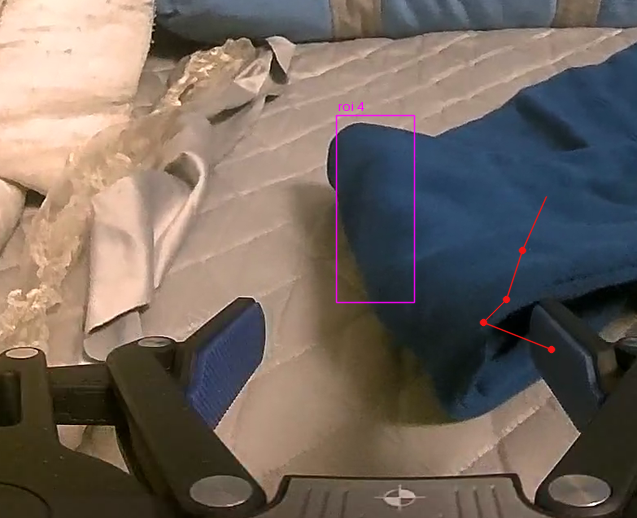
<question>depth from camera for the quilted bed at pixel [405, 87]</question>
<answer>44.3 cm.</answer>
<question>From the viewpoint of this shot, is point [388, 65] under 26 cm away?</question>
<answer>No.</answer>
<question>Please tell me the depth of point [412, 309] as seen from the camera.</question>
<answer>18.8 cm.</answer>
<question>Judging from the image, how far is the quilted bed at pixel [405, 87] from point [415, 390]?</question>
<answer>28.5 cm.</answer>
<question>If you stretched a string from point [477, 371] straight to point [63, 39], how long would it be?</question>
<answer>34.6 cm.</answer>
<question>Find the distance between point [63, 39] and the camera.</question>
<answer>36.7 cm.</answer>
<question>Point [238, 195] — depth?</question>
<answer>35.9 cm.</answer>
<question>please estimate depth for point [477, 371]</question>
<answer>17.3 cm.</answer>
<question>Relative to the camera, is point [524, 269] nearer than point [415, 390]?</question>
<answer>Yes.</answer>
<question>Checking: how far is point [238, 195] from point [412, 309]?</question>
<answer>19.5 cm.</answer>
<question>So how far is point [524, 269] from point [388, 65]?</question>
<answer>35.2 cm.</answer>
